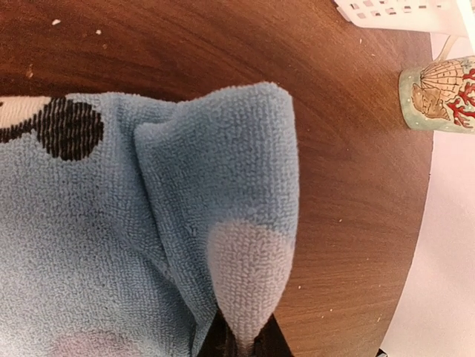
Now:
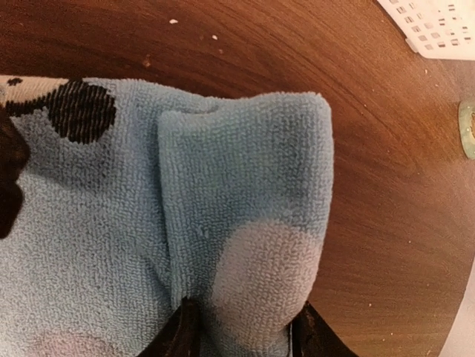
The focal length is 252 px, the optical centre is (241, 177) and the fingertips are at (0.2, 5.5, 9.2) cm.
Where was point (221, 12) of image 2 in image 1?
[107, 2]
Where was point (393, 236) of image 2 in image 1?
[319, 218]
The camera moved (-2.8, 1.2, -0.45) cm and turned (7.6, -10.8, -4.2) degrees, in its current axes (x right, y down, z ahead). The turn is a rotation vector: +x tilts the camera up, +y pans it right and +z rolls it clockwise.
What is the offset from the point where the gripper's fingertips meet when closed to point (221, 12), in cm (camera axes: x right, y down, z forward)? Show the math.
Match in image 1: (107, 2)
Lens distortion: too large to triangulate
Estimated depth ~ 11.0 cm
Right of the camera ~ -1.0 cm
Down from the camera ~ -8.4 cm
From the fingertips = (right, down, depth) - fingertips = (-1.0, -8.4, 11.0) - (0.2, 5.5, 9.2) = (-1.2, -13.9, 1.8) cm
Would closing now pinch that exact spot? no
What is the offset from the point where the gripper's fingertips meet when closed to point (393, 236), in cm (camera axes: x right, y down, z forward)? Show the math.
Match in image 1: (319, 218)
Lens distortion: too large to triangulate
Estimated depth ~ 15.6 cm
Right of the camera ~ 11.0 cm
Down from the camera ~ 4.3 cm
From the fingertips = (right, down, depth) - fingertips = (11.0, 4.3, 15.6) - (0.2, 5.5, 9.2) = (10.8, -1.2, 6.4) cm
Would closing now pinch that exact spot? no
